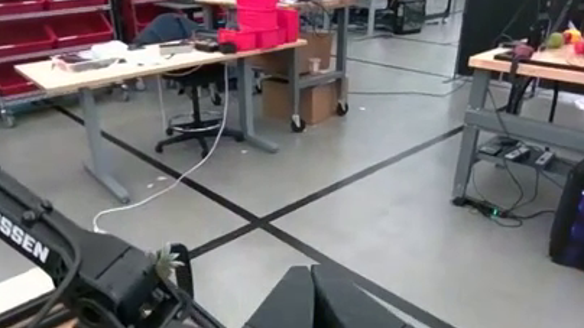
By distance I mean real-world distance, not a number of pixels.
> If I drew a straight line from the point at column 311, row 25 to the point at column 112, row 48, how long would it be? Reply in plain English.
The distance from the point at column 311, row 25 to the point at column 112, row 48 is 1.65 metres.
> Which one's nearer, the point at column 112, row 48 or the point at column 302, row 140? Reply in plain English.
Measured from the camera, the closer of the point at column 112, row 48 and the point at column 302, row 140 is the point at column 112, row 48.
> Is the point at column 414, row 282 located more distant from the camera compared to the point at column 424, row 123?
no
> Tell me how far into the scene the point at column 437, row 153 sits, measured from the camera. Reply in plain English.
Relative to the camera, the point at column 437, row 153 sits at a depth of 3.41 metres.
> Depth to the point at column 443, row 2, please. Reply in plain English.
The distance between the lens and the point at column 443, row 2 is 6.72 metres.
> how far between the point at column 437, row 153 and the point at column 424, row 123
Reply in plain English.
As the crow flies, the point at column 437, row 153 to the point at column 424, row 123 is 0.63 metres.
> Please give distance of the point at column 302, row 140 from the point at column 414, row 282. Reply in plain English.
The distance from the point at column 302, row 140 to the point at column 414, row 282 is 1.74 metres.
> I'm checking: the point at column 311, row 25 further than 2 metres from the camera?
yes
